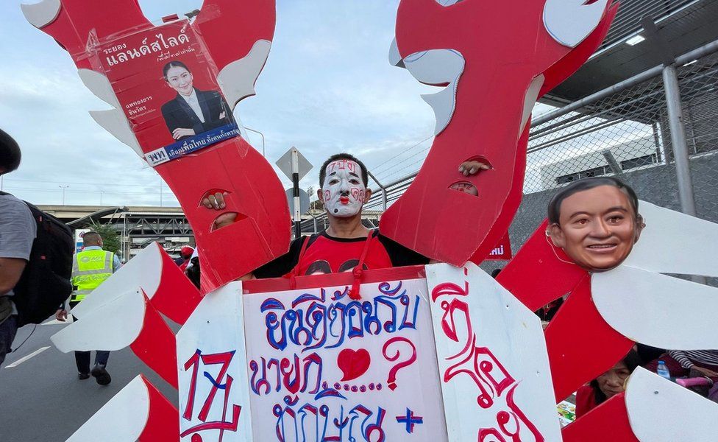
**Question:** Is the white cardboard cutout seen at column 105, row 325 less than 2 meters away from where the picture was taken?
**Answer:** Yes

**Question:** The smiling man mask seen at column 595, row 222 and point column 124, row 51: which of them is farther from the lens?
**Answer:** Comparing point column 124, row 51 and the smiling man mask seen at column 595, row 222, the more distant object is point column 124, row 51.

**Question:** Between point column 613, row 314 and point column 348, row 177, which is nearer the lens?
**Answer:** Between point column 348, row 177 and point column 613, row 314, the one more in the foreground is point column 613, row 314.

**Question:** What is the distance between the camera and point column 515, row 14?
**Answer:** The distance from the camera to point column 515, row 14 is 1.41 meters.

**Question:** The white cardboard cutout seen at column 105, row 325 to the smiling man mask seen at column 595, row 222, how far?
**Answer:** distance from the white cardboard cutout seen at column 105, row 325 to the smiling man mask seen at column 595, row 222 is roughly 1.72 meters

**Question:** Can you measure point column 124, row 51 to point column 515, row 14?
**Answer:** The distance separating point column 124, row 51 and point column 515, row 14 is roughly 1.34 meters.

